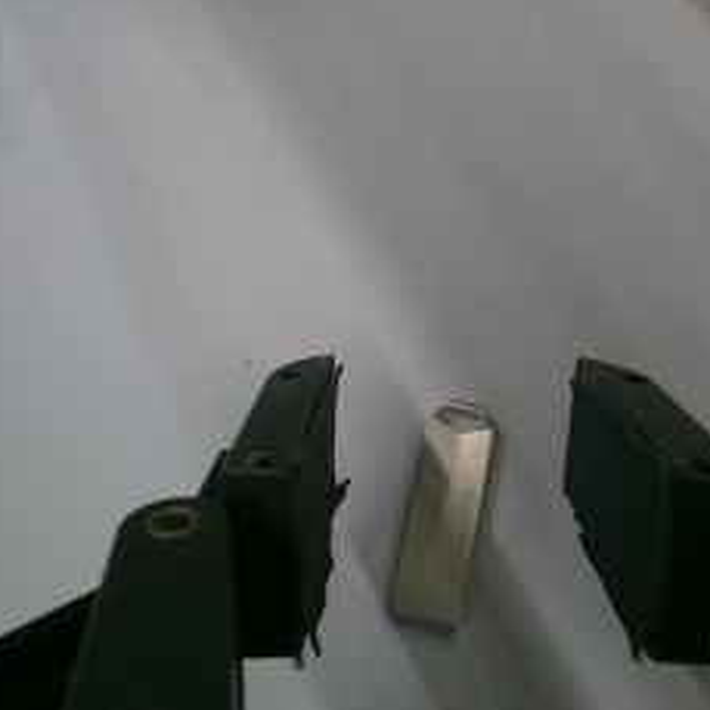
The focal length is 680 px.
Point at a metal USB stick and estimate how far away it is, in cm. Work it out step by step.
Location: (444, 516)
Edge pixels: (422, 620), (465, 405)
Size in the image = √((465 - 422)² + (620 - 405)²) = 219 px
Physical size ≈ 3.9 cm
Depth = focal length · physical size / size in the image = 680 · 3.9 / 219 = 12.1 cm
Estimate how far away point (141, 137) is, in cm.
15.9
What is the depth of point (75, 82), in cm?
16.7
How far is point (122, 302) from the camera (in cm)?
14.1
